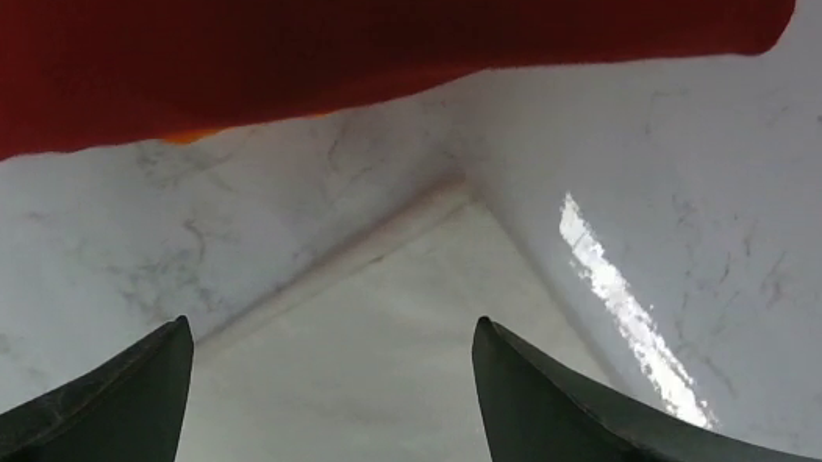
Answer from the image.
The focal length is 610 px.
### how far till the fingertips are even with the cloth located at <30, 13>
around 40 mm

### which way to nudge the arm for the cloth located at <30, 13>, left or right
left

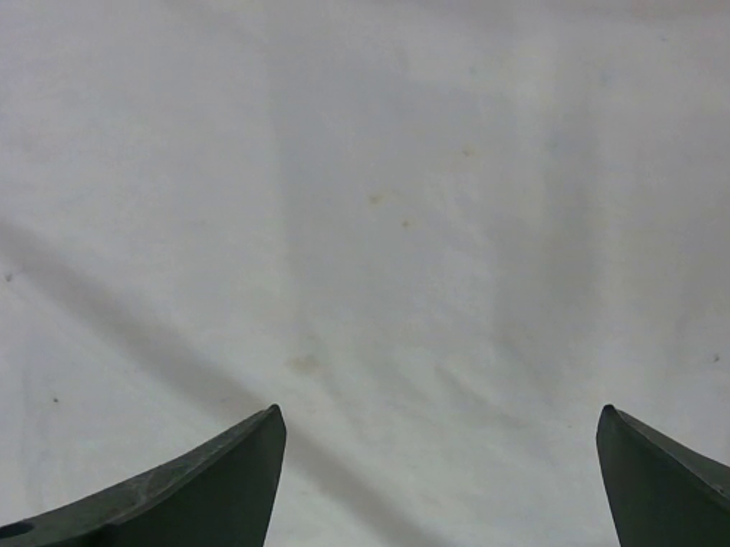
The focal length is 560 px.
### how far till the fingertips are even with the white cloth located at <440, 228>
around 140 mm

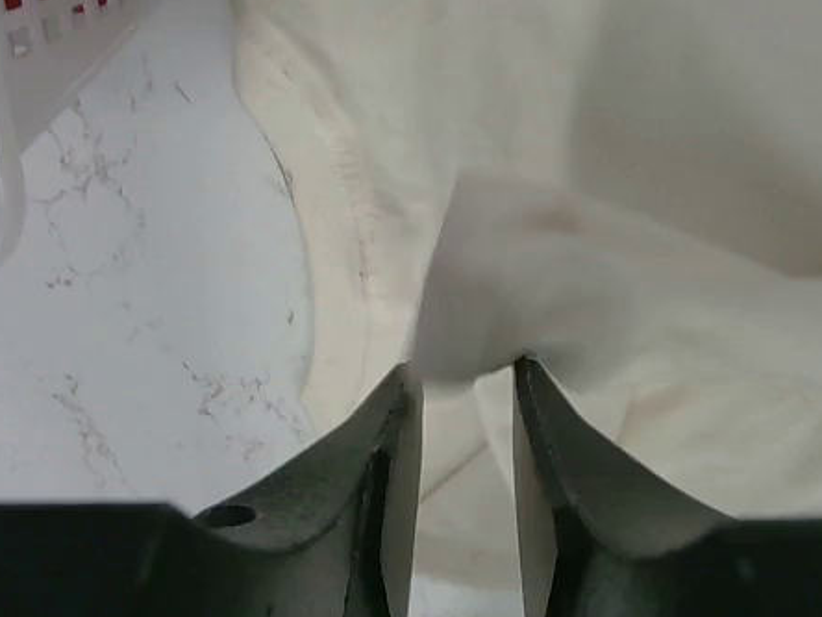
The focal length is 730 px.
### how far till the fingertips are even with the cloth located at <772, 50>
around 97 mm

